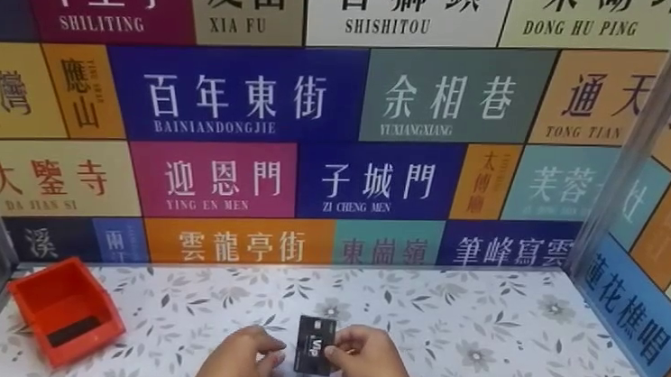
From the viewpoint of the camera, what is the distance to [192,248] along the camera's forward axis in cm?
96.9

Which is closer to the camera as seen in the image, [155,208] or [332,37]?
[332,37]

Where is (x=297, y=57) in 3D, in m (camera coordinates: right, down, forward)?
(-0.064, -0.208, 0.794)

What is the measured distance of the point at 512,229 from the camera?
1.045m

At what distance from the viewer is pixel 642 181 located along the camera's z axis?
94.3 centimetres

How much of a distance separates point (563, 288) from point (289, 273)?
0.551m

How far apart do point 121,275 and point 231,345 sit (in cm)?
42.4

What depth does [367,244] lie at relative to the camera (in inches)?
40.01

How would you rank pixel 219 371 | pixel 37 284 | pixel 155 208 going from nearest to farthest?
pixel 219 371, pixel 37 284, pixel 155 208

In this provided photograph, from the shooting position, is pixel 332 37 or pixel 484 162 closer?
pixel 332 37

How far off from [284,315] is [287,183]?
251 mm

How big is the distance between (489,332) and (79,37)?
84.8 cm

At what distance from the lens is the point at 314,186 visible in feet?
3.077

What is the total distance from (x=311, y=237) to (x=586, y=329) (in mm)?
539

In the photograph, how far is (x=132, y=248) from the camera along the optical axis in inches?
37.74

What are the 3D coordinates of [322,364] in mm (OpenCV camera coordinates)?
(-19, 257, 670)

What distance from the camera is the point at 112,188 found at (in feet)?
2.917

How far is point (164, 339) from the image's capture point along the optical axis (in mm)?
772

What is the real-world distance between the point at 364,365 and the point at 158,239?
0.551 meters

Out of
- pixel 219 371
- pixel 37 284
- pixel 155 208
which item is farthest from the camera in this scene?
pixel 155 208

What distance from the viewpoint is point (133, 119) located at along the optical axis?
0.821 m

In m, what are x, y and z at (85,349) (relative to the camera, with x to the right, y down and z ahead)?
(-0.402, 0.257, 0.702)

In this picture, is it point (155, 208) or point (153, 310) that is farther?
point (155, 208)
